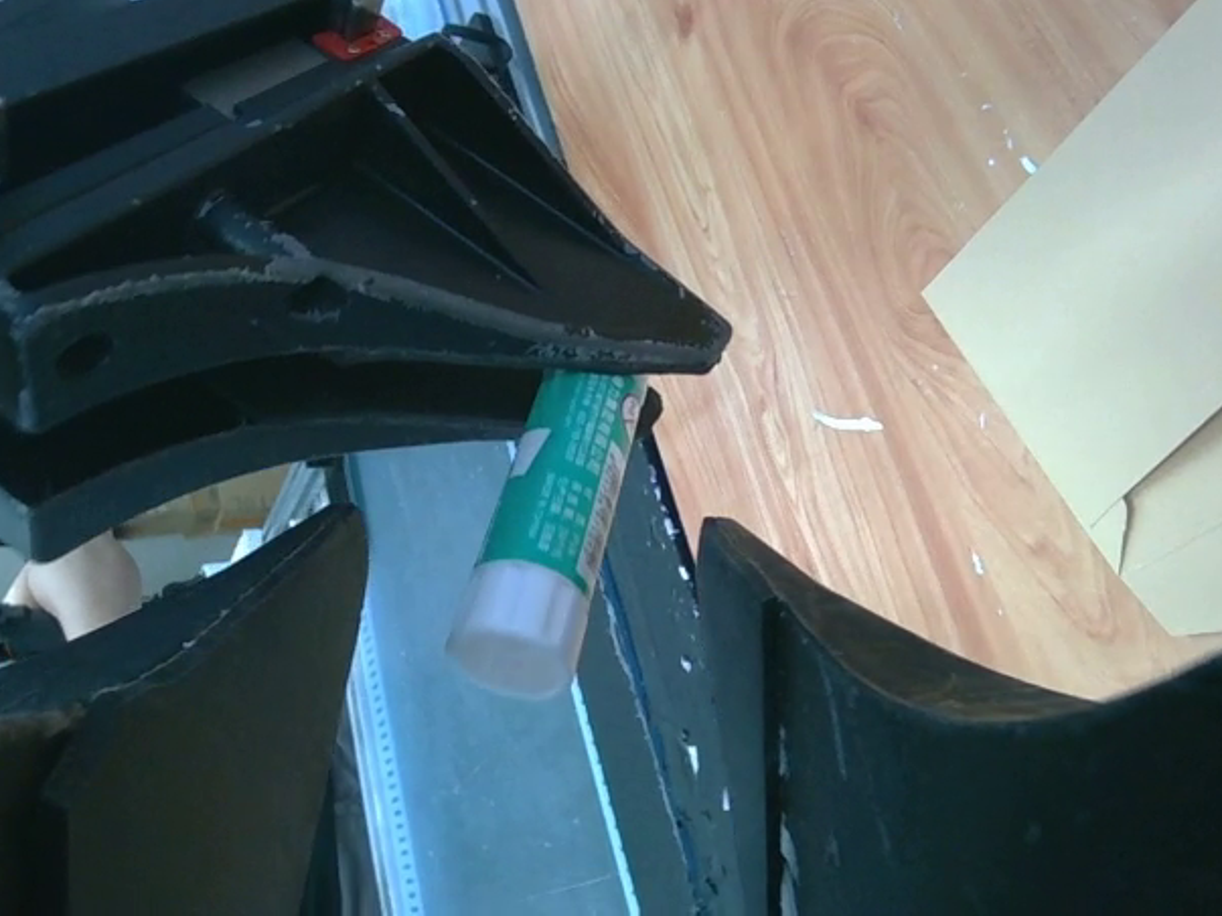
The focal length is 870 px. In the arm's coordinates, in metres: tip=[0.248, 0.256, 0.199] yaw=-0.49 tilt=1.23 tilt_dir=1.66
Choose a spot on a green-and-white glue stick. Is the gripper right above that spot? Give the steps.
Green-and-white glue stick: pixel (515, 643)
Spot straight below the gripper: (528, 529)
Offset right in the picture ≈ 0.014 m
Offset up in the picture ≈ -0.015 m
Picture right, in the arm's axes = (cos(yaw), sin(yaw)) = (cos(-0.49), sin(-0.49)) = (0.882, -0.471)
Picture up, in the arm's axes = (-sin(yaw), cos(yaw)) = (0.471, 0.882)
Move = offset right * picture right + offset up * picture up = 0.014 * (0.882, -0.471) + (-0.015) * (0.471, 0.882) = (0.005, -0.020) m
Target = tip + move = (0.248, 0.256) + (0.005, -0.020) = (0.253, 0.236) m
Length of the move = sqrt(0.005^2 + (-0.020)^2) = 0.021 m
Lined up (within 0.02 m)? 0.021 >= 0.02, so no
